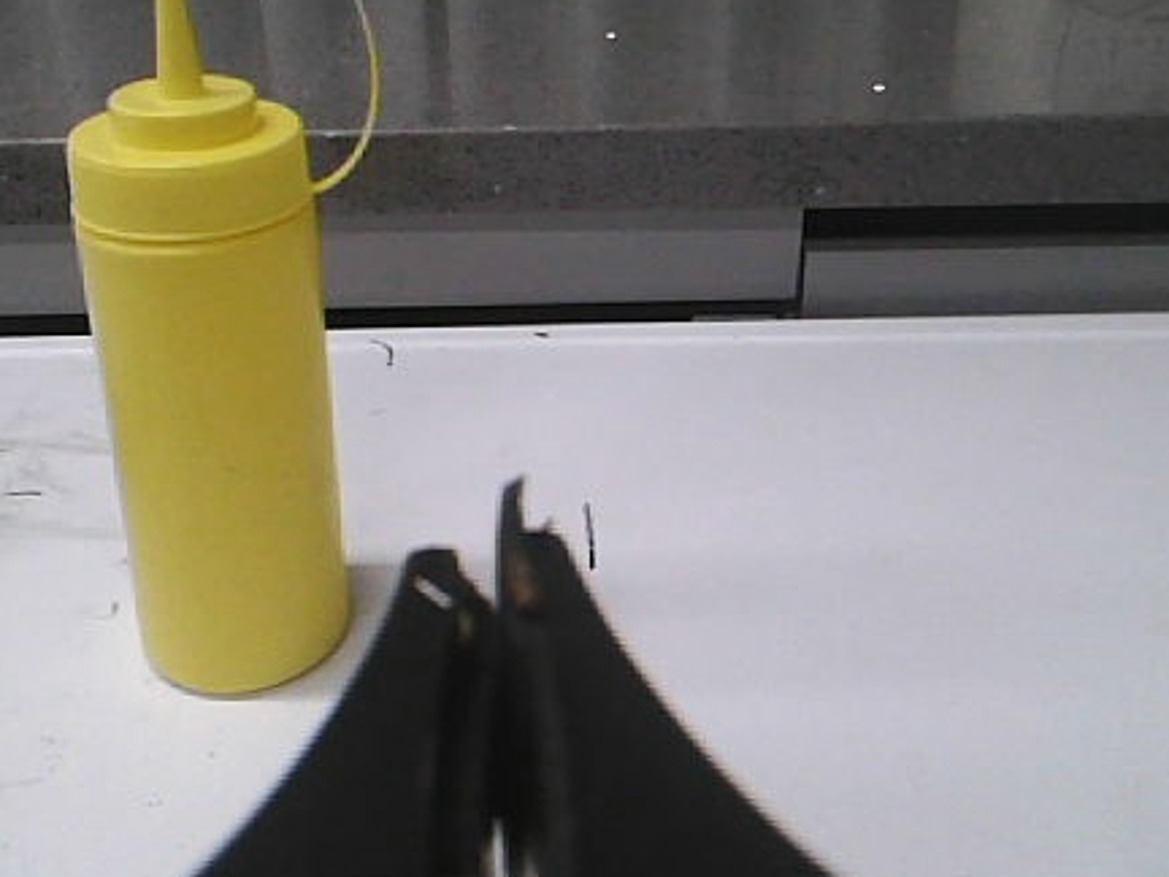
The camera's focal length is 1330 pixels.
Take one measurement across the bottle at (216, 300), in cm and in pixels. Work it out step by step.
True size ≈ 18.9 cm
Endpoints: (190, 17), (254, 688)
Size in pixels = √((254 − 190)² + (688 − 17)²) = 674 px
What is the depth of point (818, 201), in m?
0.568
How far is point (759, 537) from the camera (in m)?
0.451
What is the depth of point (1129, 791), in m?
0.341
